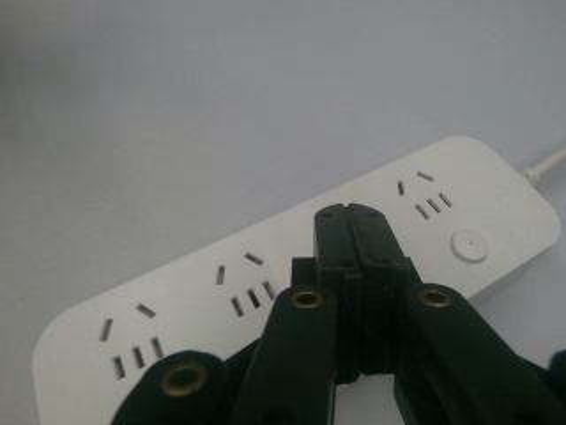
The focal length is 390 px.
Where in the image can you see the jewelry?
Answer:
I don't see any jewelry in this image.
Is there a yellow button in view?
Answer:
No.
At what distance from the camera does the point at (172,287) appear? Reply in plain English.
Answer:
Judging by eye, the point at (172,287) is 0.143 m from the camera.
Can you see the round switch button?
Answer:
Yes.
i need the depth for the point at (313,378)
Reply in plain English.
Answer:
The z-distance from the camera to the point at (313,378) is 0.051 m.
